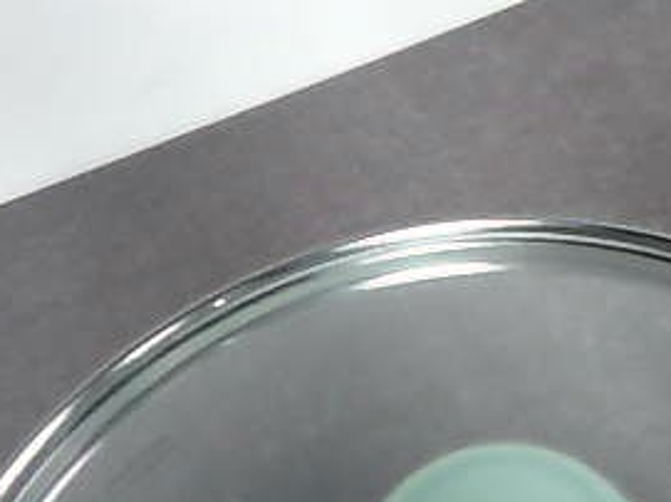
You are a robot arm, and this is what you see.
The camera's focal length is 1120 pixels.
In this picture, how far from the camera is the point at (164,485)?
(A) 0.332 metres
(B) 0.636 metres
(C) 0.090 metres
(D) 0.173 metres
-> D
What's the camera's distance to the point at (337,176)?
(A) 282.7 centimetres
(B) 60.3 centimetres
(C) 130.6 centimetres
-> B
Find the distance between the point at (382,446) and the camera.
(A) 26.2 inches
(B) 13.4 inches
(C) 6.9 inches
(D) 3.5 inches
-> C
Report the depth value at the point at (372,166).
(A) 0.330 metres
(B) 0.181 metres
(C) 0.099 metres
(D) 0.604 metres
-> D
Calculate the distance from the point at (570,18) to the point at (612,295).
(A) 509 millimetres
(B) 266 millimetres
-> A
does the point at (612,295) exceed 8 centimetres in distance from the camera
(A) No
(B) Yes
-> B
